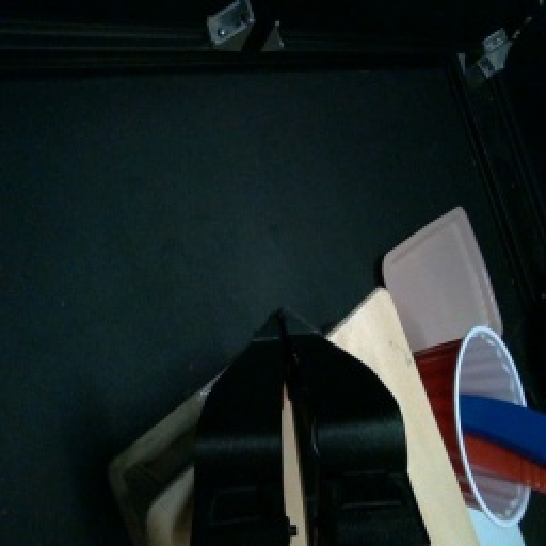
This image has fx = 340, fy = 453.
Q: What is the depth value of pixel column 367, row 478?
[a] 0.152 m
[b] 0.070 m
A: b
Q: Please estimate how far pixel column 352, row 474 lies from pixel column 246, row 470.
[a] 0.033 m
[b] 0.023 m
A: b
Q: Give the depth of pixel column 352, row 474 relative to the camera.
[a] 0.042 m
[b] 0.024 m
[c] 0.120 m
[d] 0.071 m
A: d
Q: What's the distance to pixel column 246, row 470 from the camera position?
[a] 0.208 m
[b] 0.041 m
[c] 0.121 m
[d] 0.071 m
A: d
Q: How far is pixel column 348, row 459 from where the picture was taken?
[a] 0.016 m
[b] 0.070 m
[c] 0.008 m
[d] 0.033 m
A: b
